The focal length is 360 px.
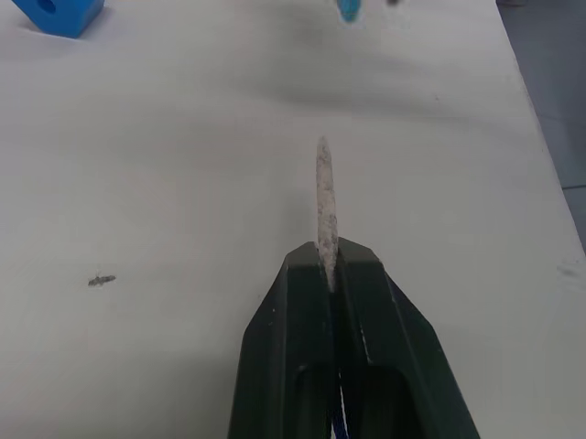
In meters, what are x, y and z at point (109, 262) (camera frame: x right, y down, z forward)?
(-0.058, 0.014, 0.114)

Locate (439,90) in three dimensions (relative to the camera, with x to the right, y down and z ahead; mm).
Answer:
(74, -66, 181)

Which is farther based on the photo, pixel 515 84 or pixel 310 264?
pixel 515 84

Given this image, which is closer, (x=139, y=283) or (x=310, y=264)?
(x=310, y=264)

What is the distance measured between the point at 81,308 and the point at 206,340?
0.127ft

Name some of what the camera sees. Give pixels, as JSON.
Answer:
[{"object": "lace", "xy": [323, 197]}]

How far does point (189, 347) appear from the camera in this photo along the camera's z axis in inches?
3.96

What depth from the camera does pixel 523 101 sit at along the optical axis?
18.6cm

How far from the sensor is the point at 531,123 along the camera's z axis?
17.7 cm

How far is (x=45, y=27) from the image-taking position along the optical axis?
17.0cm

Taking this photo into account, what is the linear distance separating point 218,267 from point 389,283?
0.206 feet

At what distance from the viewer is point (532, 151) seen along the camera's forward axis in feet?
0.545

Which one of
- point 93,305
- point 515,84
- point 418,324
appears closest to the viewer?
point 418,324

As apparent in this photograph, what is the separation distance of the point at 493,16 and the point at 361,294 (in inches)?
9.85

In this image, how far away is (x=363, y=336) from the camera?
6.0 cm

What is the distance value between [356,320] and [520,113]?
0.566ft

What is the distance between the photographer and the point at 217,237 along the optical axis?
0.398ft

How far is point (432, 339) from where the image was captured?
62 millimetres
